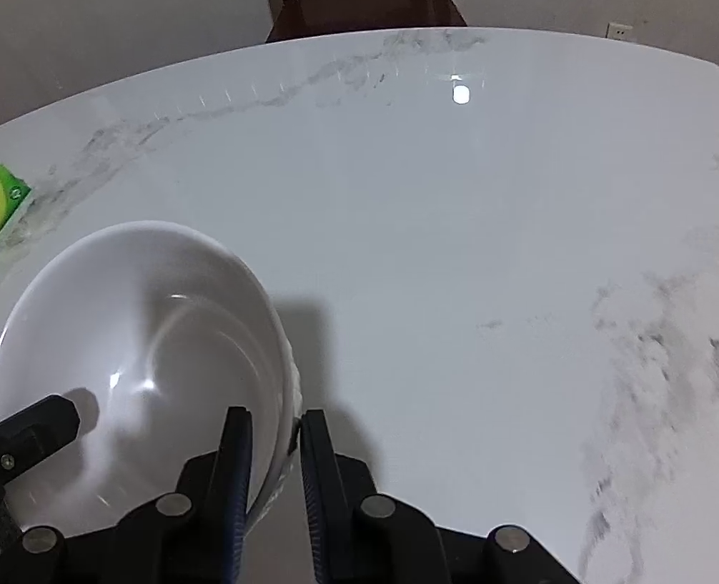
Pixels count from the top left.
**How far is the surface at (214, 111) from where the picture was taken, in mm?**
398 mm

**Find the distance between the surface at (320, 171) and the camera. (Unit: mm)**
339 mm

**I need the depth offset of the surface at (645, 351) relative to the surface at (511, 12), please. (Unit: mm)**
-654 mm

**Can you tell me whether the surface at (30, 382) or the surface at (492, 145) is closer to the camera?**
the surface at (30, 382)

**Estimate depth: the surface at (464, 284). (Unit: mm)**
281 mm

